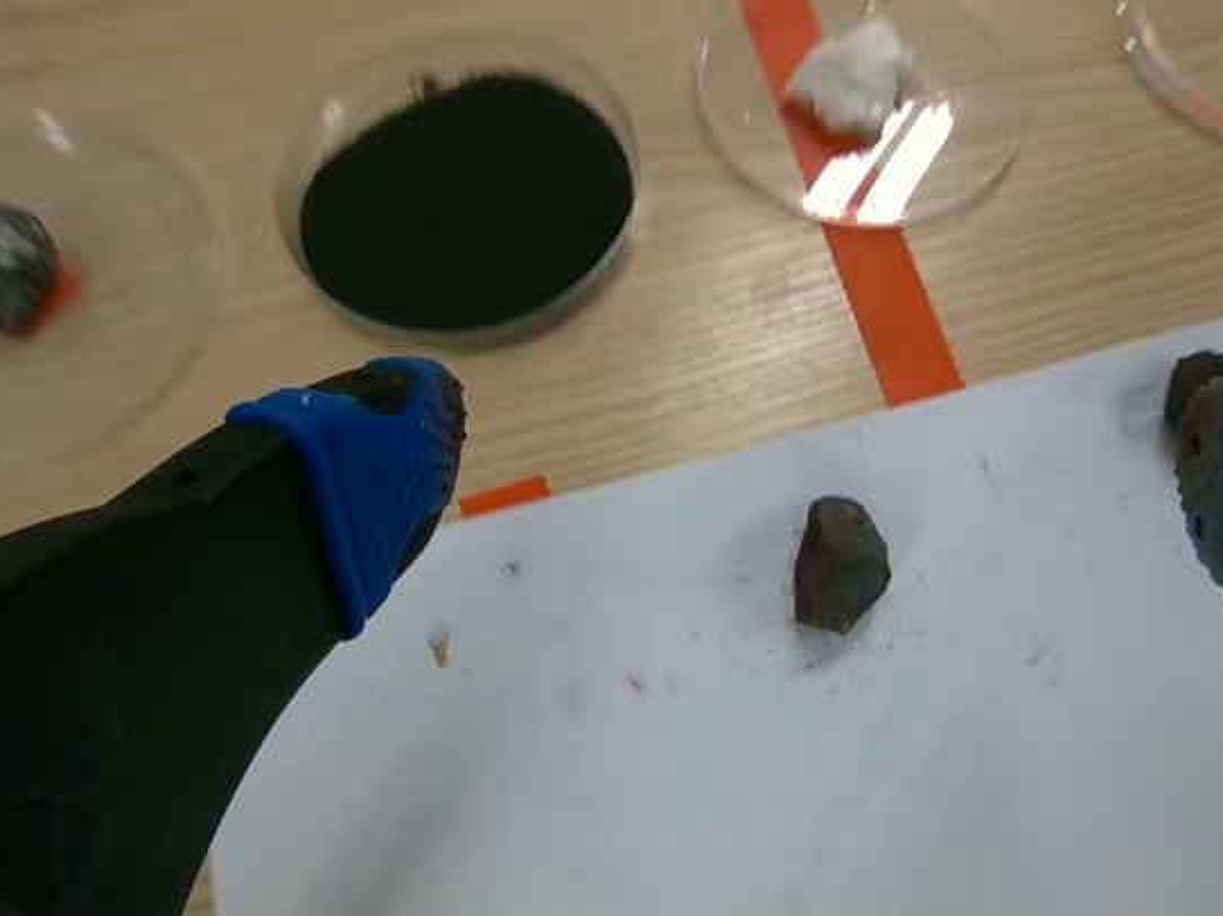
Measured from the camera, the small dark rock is 18 cm away.
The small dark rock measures 2 cm across.
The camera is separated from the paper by 19 cm.
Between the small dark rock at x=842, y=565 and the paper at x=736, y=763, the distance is 5 cm.
